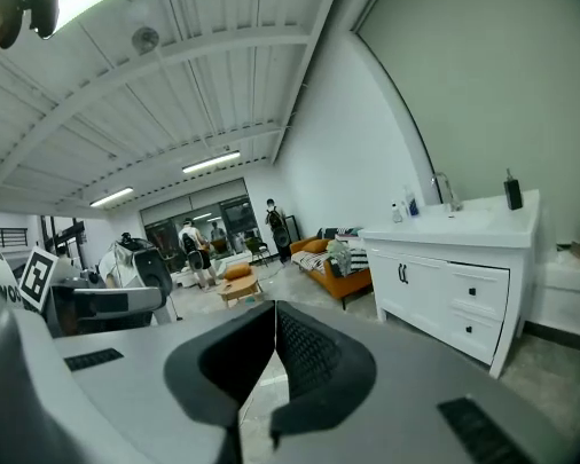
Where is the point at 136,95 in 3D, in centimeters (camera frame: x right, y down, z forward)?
(-172.3, -151.2, 117.2)

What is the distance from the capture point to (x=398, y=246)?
0.92m

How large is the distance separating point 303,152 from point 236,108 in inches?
53.31

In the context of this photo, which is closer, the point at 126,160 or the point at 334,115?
the point at 334,115

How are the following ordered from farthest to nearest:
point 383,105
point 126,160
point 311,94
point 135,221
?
1. point 135,221
2. point 126,160
3. point 311,94
4. point 383,105

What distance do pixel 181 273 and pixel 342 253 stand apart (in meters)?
4.09

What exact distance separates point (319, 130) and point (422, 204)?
5.502 ft

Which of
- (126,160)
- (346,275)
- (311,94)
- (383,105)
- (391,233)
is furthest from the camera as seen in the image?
(126,160)

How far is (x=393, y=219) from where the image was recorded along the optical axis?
1.18 m

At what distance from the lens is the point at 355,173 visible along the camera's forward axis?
1769mm

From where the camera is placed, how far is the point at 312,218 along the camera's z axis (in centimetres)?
355.1

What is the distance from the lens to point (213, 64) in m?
1.27

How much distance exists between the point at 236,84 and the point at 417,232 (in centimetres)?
248.9

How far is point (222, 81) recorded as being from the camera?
1.58 meters

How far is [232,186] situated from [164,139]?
203.8 centimetres

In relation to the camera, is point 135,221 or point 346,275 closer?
point 346,275

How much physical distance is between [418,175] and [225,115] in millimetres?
2728

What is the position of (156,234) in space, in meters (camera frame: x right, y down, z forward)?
(-3.441, 0.121, 3.774)

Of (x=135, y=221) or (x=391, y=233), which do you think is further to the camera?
(x=135, y=221)

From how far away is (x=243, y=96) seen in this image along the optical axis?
199.3 cm

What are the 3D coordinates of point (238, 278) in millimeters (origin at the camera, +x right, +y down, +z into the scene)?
(-649, 613, 2149)

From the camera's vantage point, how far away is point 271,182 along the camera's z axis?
4325 millimetres

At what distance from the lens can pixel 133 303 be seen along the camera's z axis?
13.8cm
